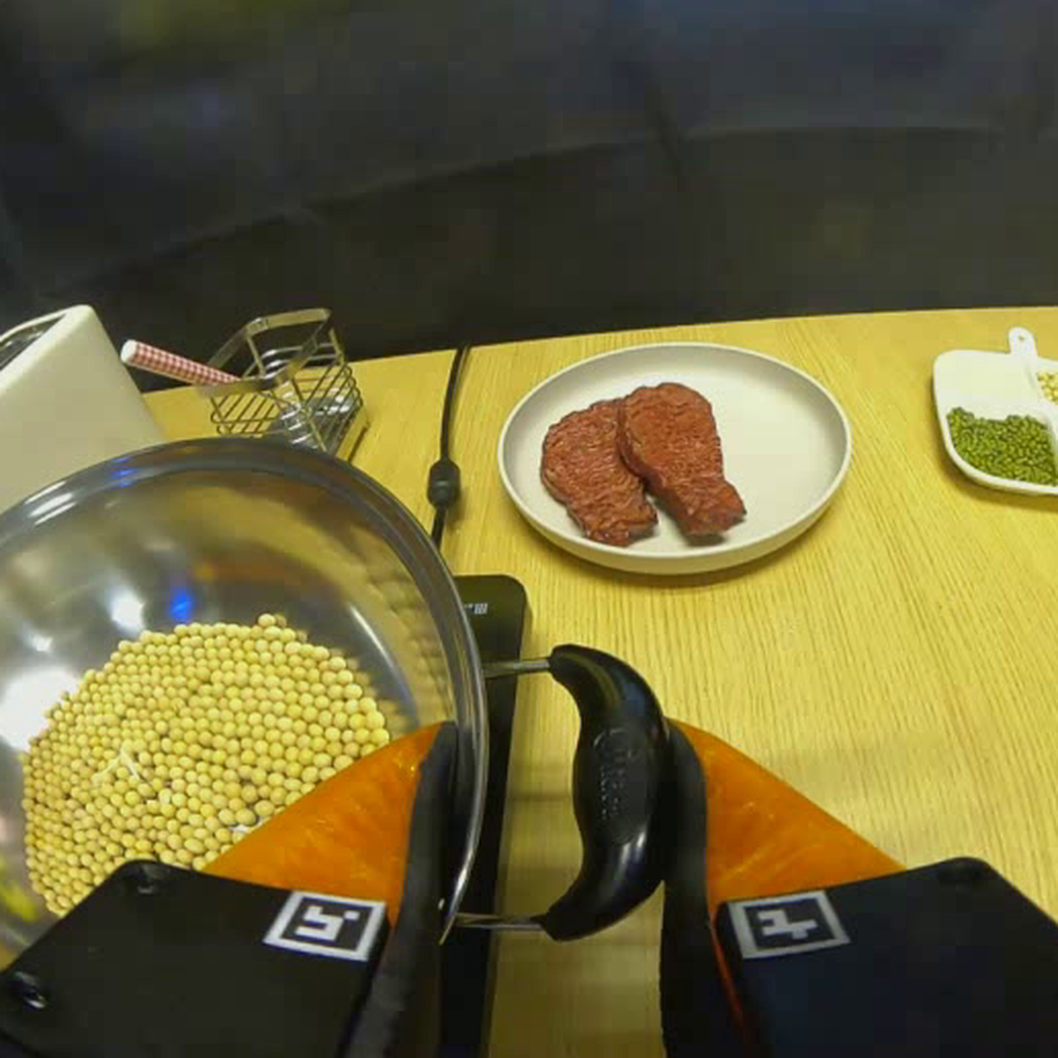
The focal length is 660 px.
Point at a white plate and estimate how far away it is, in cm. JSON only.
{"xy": [786, 441], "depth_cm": 39.1}
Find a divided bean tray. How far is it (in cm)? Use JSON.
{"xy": [979, 379], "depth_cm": 39.5}
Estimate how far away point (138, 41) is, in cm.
39.3
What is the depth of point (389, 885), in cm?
7.8
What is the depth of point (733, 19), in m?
0.393
